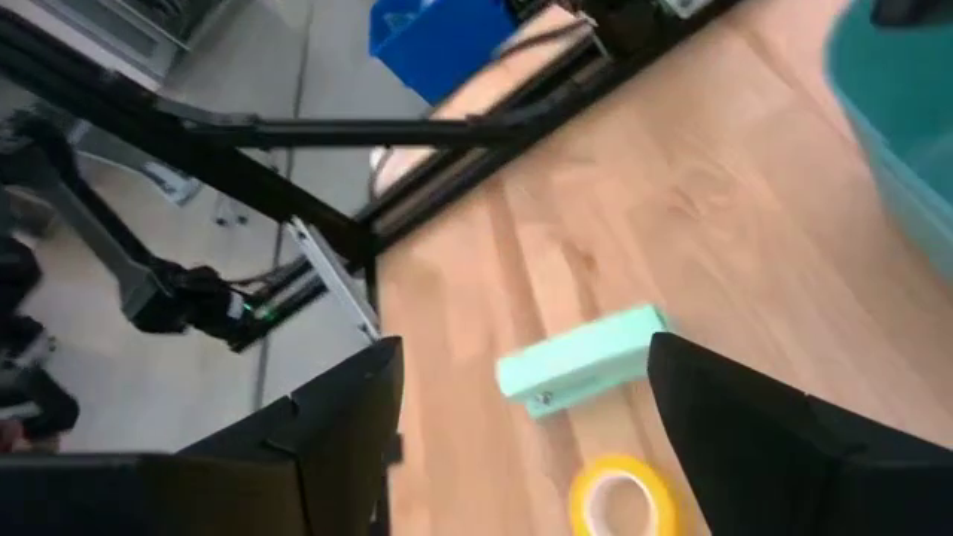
Seen from the wrist camera, if the yellow tape were carried over to a box held by the gripper, which way would the yellow tape move, right or left?
A. right B. left
Answer: B.
After turning the picture upside down, would the mint-green stapler end up nearer the top edge than the yellow tape?
A. yes B. no
Answer: B.
Hand placement for shoving the yellow tape away from the gripper: left or right side of it, from the camera's view?
A. left B. right
Answer: A.
